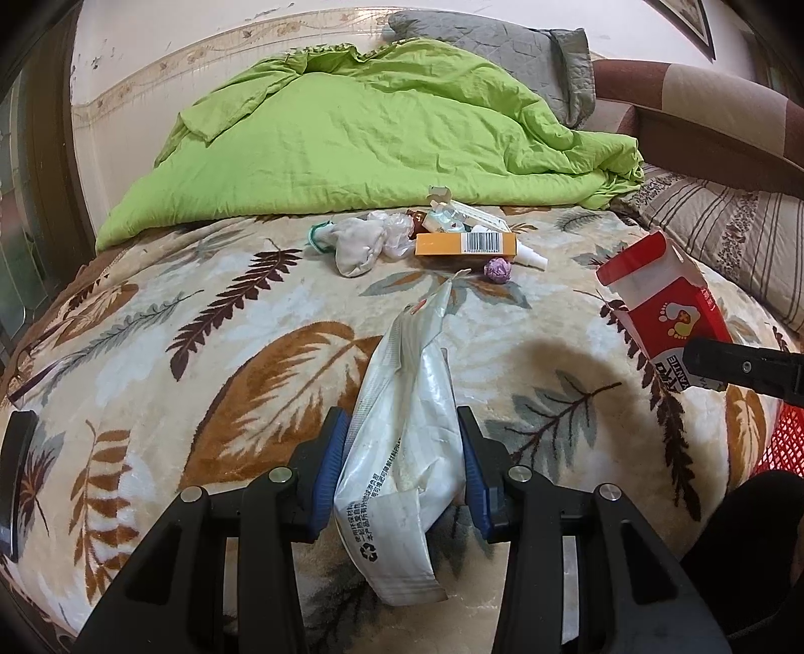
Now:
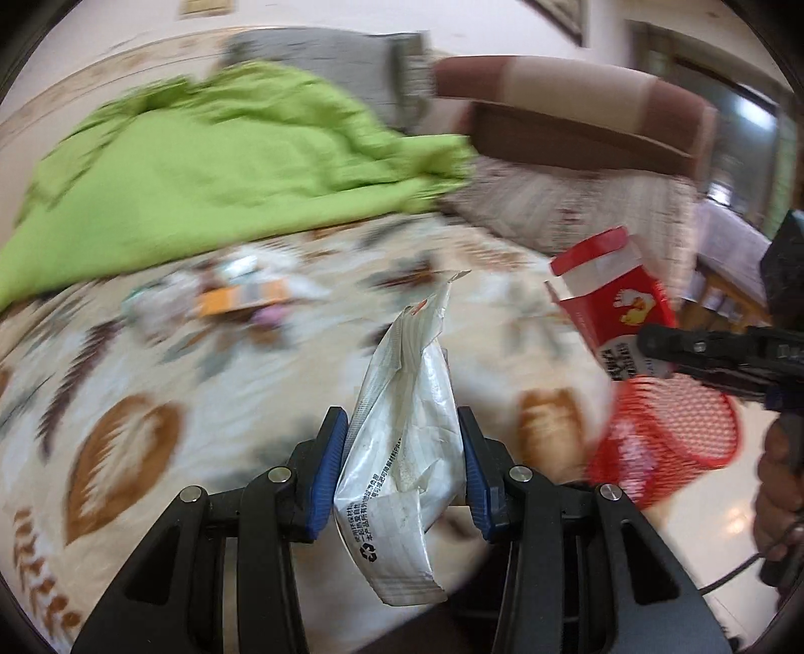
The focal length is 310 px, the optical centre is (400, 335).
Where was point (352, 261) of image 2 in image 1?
[555, 239]
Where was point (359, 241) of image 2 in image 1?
[555, 223]
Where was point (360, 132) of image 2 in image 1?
[539, 120]
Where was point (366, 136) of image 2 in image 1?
[546, 125]
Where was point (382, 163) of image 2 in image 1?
[563, 153]
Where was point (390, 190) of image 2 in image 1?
[572, 182]
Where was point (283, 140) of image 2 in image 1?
[464, 116]
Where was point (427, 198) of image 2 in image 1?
[607, 196]
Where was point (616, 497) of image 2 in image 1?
on the gripper
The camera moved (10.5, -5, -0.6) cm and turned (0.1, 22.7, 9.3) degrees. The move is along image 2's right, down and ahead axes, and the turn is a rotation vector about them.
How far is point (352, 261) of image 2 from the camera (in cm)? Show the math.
Same point in image 1: (555, 239)
Lens distortion: too large to triangulate
Depth ≈ 46.1 cm
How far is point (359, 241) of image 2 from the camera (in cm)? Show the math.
Same point in image 1: (555, 223)
Lens distortion: too large to triangulate
Depth ≈ 53.2 cm
